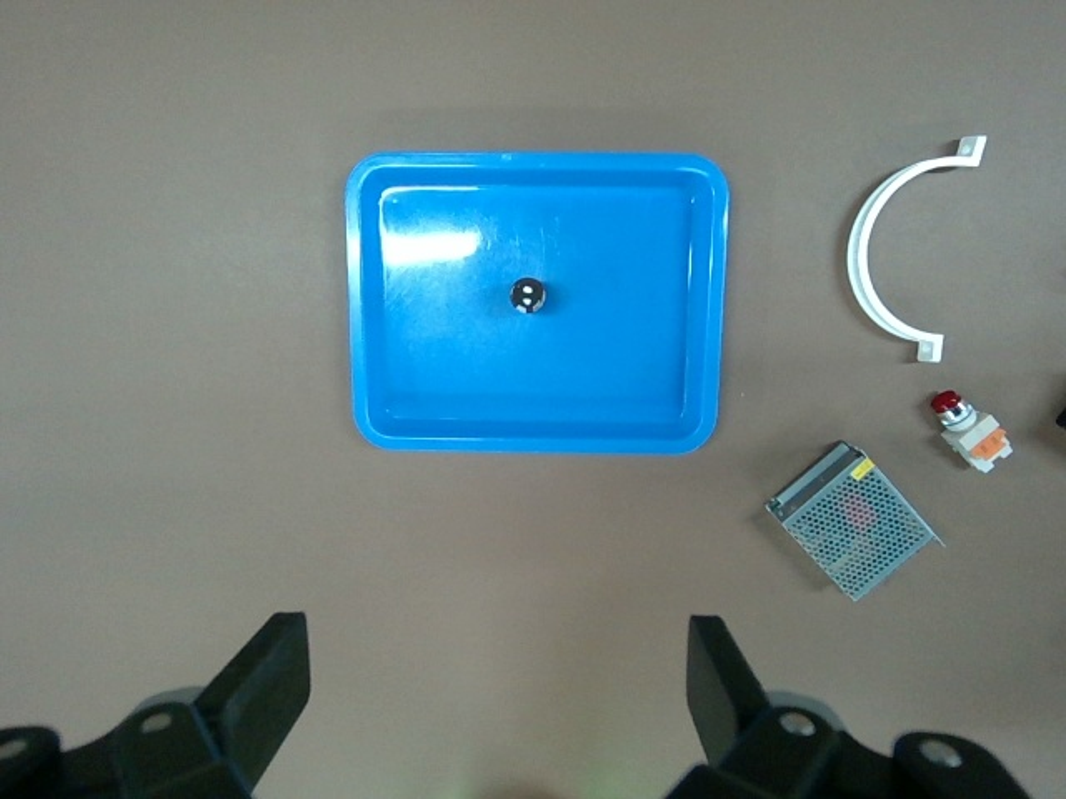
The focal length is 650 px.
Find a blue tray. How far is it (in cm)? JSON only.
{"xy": [617, 233], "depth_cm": 58.8}
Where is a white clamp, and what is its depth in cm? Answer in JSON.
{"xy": [971, 148], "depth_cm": 55.0}
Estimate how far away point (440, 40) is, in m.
0.560
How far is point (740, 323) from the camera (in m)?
0.602
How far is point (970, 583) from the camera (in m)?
0.646
